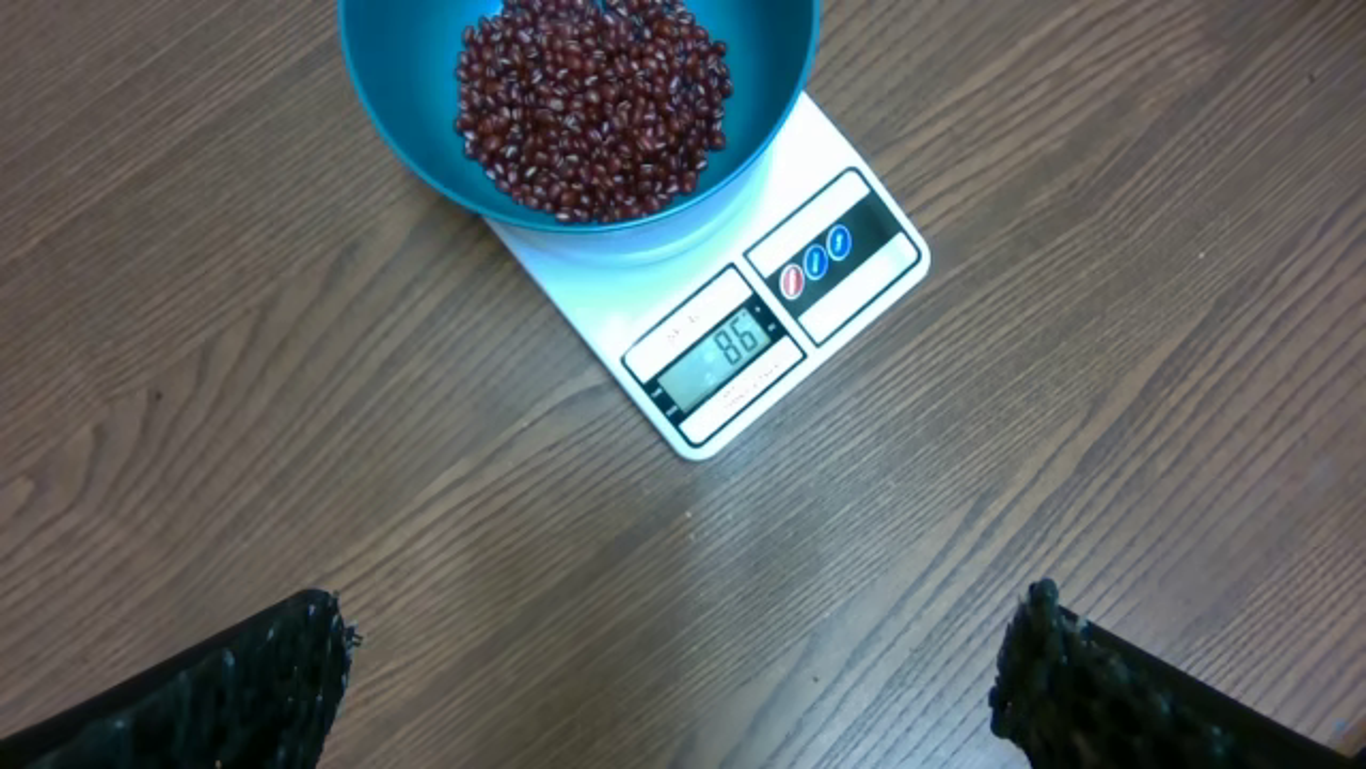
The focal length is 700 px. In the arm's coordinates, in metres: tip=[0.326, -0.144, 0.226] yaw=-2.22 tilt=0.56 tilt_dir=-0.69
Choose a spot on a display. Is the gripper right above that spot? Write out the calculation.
Display: at (735, 340)
Going straight down, the gripper lands at: (671, 510)
Gap right in the image ~ 0.028 m
Gap up in the image ~ 0.078 m
Image right, in the arm's axes = (cos(yaw), sin(yaw)) = (cos(-2.22), sin(-2.22)) = (-0.605, -0.797)
Image up, in the arm's axes = (-sin(yaw), cos(yaw)) = (0.797, -0.605)
Move = gap right * image right + gap up * image up = 0.028 * (-0.605, -0.797) + 0.078 * (0.797, -0.605) = (0.045, -0.070) m
New position = tip + move = (0.326, -0.144) + (0.045, -0.070) = (0.371, -0.214) m
Distance to move = sqrt(0.045**2 + (-0.070)**2) = 0.083 m
Lined up (within 0.02 m)? 0.083 >= 0.02, so no
